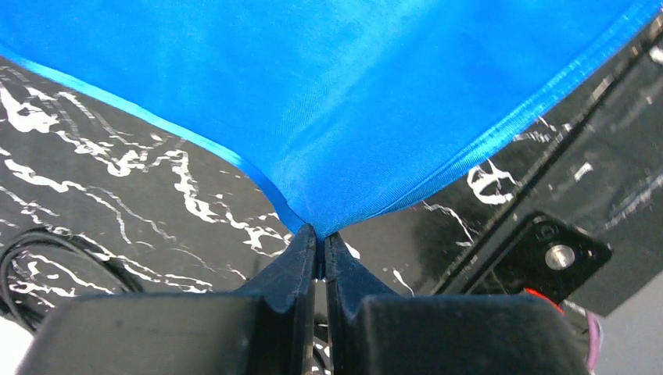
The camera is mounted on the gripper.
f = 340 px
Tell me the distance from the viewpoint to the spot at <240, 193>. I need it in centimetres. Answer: 26.8 centimetres
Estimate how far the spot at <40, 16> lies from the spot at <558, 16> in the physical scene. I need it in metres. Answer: 0.327 metres
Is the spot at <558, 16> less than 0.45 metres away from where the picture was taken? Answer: yes
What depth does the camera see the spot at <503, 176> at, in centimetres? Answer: 23.8 centimetres
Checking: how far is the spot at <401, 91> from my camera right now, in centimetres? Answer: 21.9 centimetres
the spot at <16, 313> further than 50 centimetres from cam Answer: no
